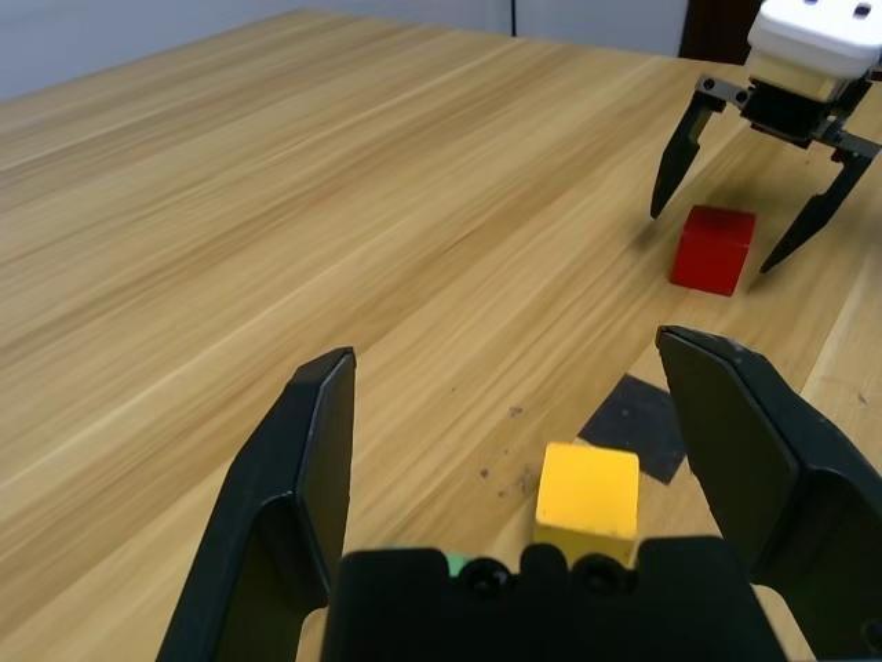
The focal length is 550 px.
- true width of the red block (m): 0.037
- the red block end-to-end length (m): 0.053
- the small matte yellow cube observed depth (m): 0.198
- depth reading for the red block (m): 0.320
